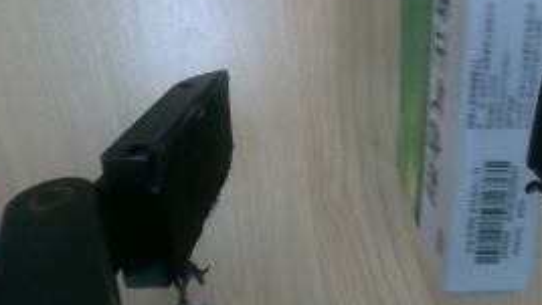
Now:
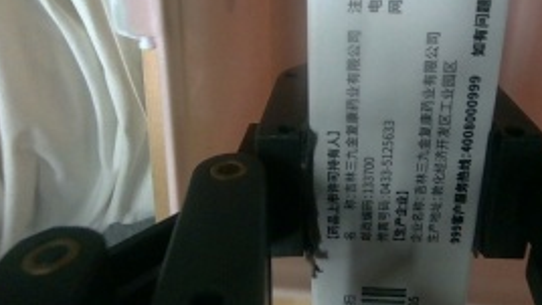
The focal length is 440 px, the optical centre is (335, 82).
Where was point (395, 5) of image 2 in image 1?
moved
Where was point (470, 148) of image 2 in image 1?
moved
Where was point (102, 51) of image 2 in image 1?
out of view
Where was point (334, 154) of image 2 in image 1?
moved
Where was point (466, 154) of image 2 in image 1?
moved
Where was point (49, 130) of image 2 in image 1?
out of view
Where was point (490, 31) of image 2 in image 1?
moved
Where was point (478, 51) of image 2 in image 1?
moved
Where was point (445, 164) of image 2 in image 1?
moved
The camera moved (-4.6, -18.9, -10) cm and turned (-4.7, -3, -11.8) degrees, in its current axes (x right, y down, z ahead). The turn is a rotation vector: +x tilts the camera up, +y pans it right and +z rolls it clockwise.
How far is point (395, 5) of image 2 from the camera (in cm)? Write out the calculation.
Same point in image 1: it moved, so can't triangulate
Depth by eye ≈ 6.7 cm
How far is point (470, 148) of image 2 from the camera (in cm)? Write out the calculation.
Same point in image 1: it moved, so can't triangulate
Depth by eye ≈ 7.5 cm
